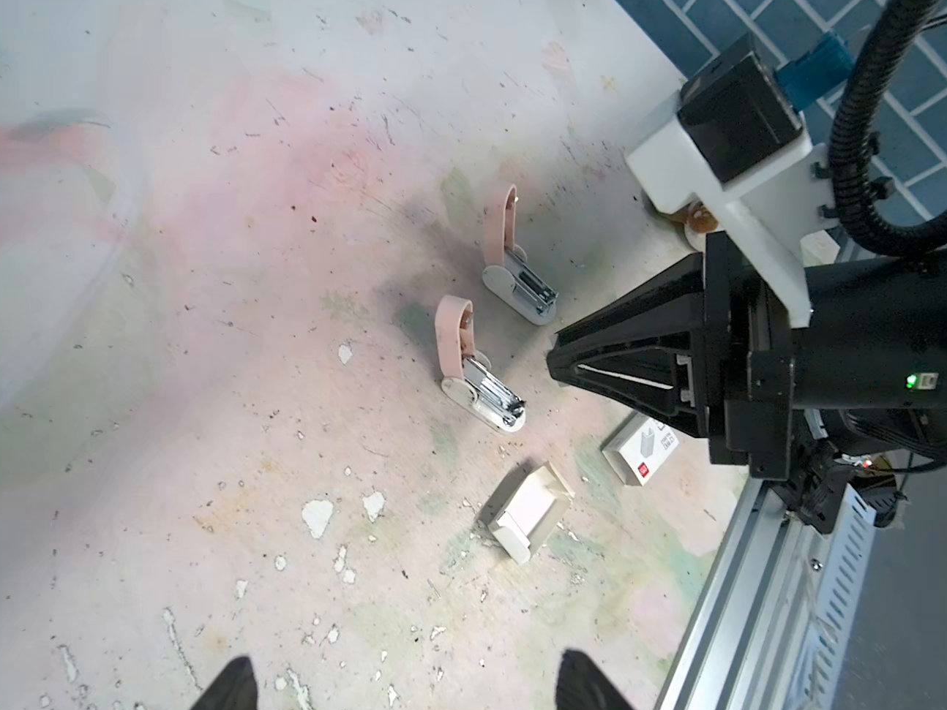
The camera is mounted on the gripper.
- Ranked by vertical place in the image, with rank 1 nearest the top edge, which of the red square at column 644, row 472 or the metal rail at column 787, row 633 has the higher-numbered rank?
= the metal rail
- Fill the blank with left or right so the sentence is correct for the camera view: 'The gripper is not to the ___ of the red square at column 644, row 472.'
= right
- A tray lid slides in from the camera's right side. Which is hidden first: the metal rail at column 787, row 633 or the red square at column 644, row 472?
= the metal rail
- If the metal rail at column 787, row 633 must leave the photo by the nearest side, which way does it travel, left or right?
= right
